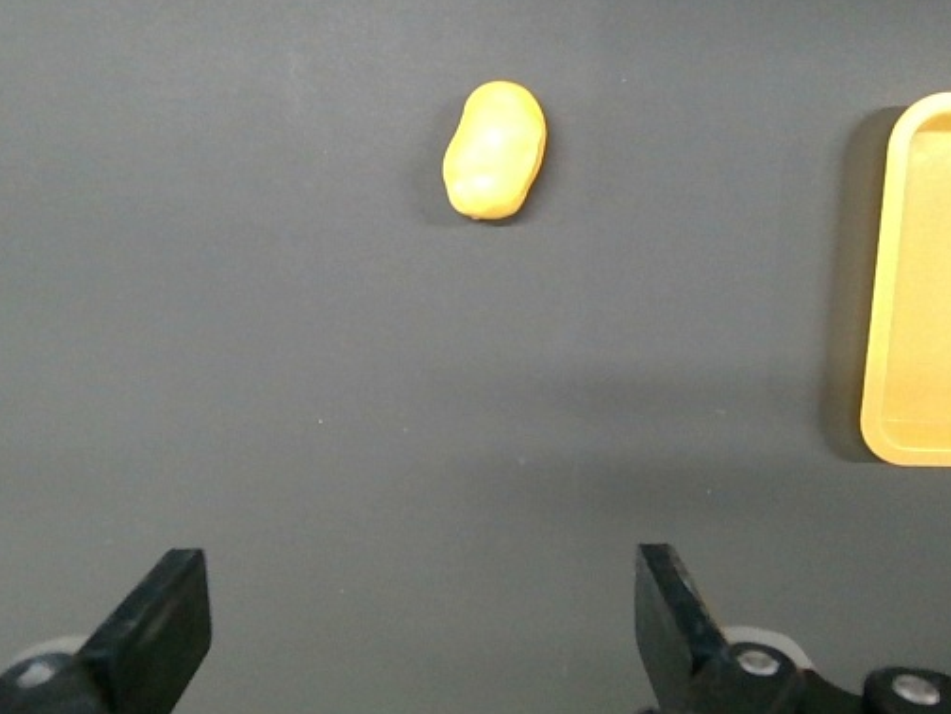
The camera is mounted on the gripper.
The approach depth from the fingertips to the small lumpy yellow-orange potato is about 33.2 cm.
On the wrist cam picture, the small lumpy yellow-orange potato is away from where the fingers aim, vertically, by 14.4 cm up.
Taken left-right from the claw, the small lumpy yellow-orange potato is located 2.6 cm to the right.
